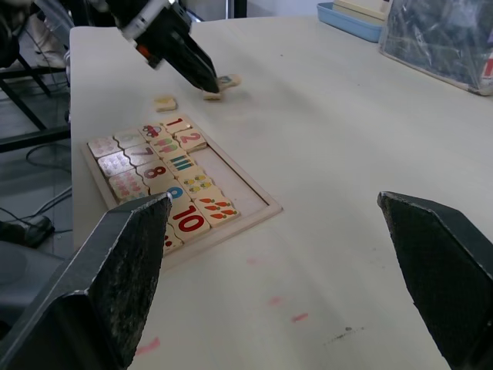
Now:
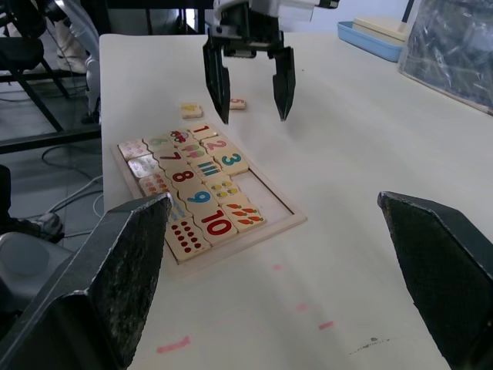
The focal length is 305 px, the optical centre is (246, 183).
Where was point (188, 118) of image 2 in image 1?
[161, 111]
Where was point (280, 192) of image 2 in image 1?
[255, 183]
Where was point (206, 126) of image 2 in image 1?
[180, 119]
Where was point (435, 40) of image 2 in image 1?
[414, 18]
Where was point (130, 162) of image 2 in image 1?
[100, 160]
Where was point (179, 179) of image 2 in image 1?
[150, 176]
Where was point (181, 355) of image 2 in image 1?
[150, 359]
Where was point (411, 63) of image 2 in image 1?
[391, 43]
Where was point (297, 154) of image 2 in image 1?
[274, 143]
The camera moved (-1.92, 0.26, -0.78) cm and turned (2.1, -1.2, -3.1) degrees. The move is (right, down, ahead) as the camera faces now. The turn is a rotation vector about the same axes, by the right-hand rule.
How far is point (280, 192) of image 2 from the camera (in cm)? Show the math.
Match in image 1: (255, 183)
Lens distortion: small
Corrected for the turn = (255, 183) rotated by (-2.1, 1.2, 3.1) degrees = (261, 195)
Shift in x = 261 - 280 = -19 px
Pixels from centre = 261 - 246 = 15 px
Depth = (focal length × move right - pixels from centre × move ahead) / shift = (305 × (-1.92) - 15 × (-0.78)) / (-19) = (-585.6 - (-11.7)) / (-19) = -573.9 / (-19) = 30.2 cm
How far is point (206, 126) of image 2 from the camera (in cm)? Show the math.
Match in image 1: (180, 119)
Lens distortion: small
Corrected for the turn = (180, 119) rotated by (-2.1, 1.2, 3.1) degrees = (190, 128)
Shift in x = 190 - 206 = -16 px
Pixels from centre = 190 - 246 = -56 px
Depth = (focal length × move right - pixels from centre × move ahead) / shift = (305 × (-1.92) - (-56) × (-0.78)) / (-16) = (-585.6 - 43.68) / (-16) = -629.28 / (-16) = 39.3 cm
